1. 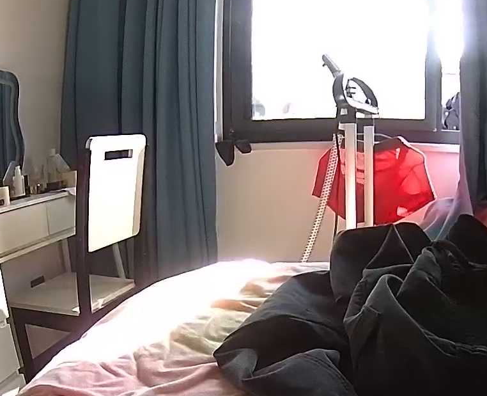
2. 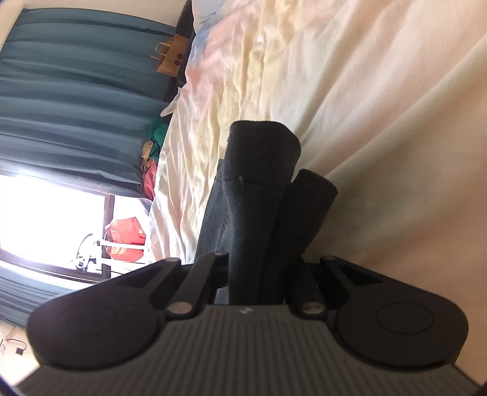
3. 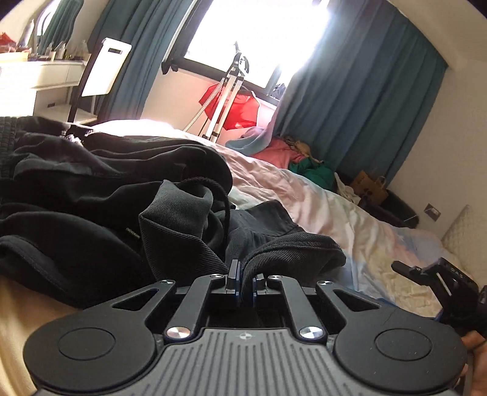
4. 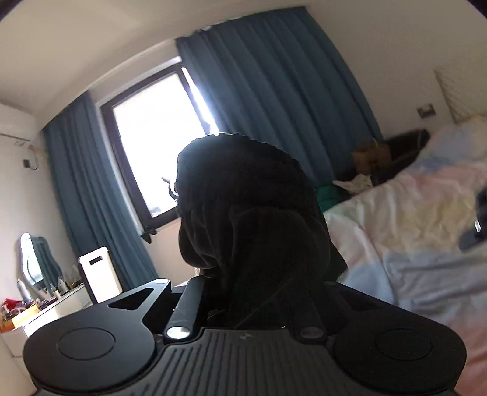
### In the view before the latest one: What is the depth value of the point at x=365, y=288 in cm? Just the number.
44

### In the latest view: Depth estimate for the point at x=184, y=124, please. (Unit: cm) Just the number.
198

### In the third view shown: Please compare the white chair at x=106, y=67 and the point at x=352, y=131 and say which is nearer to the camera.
white chair at x=106, y=67

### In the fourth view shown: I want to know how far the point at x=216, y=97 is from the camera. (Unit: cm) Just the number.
168

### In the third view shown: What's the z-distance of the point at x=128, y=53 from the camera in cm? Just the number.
105

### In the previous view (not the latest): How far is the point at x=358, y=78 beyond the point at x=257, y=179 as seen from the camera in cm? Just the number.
78

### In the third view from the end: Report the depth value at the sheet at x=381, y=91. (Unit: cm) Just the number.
11

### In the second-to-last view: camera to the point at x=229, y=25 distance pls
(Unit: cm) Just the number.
143

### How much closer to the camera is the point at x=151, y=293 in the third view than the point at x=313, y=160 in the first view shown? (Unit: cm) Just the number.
186

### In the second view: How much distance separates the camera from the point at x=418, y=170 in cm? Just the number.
9

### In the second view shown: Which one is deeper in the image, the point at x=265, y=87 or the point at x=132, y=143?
point at x=132, y=143

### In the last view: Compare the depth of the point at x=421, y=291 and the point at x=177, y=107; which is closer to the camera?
point at x=421, y=291

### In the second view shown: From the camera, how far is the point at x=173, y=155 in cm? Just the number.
61

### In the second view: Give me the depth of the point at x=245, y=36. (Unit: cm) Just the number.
33

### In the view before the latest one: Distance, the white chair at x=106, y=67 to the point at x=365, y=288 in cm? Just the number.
161

